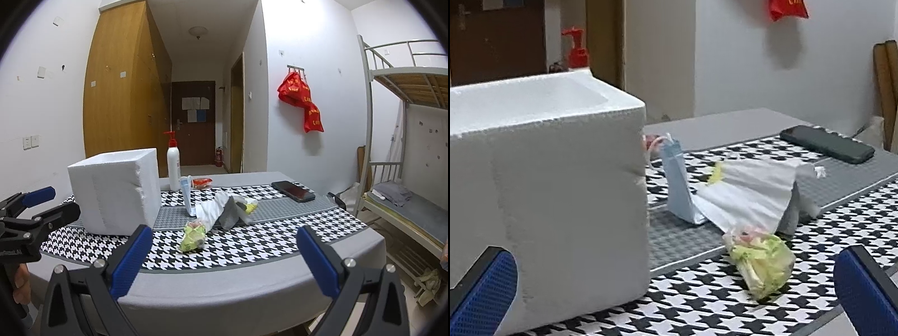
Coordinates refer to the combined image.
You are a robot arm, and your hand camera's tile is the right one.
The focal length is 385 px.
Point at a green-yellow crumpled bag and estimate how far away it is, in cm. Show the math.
Pixel: (761, 257)
Edge pixels: (737, 272), (785, 243)
Apparent size = sqrt((785 - 737)^2 + (272 - 243)^2) = 56 px
Real size ≈ 4.7 cm
Distance from the camera = focal length * real size / apparent size = 385 * 4.7 / 56 = 32.3 cm
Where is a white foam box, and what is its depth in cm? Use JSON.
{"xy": [514, 195], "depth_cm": 21.7}
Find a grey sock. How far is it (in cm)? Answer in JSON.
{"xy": [752, 195], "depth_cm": 40.1}
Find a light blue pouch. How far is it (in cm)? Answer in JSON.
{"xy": [681, 182], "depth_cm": 39.7}
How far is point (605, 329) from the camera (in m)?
0.262
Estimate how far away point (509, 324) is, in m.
0.238
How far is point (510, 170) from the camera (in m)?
0.212
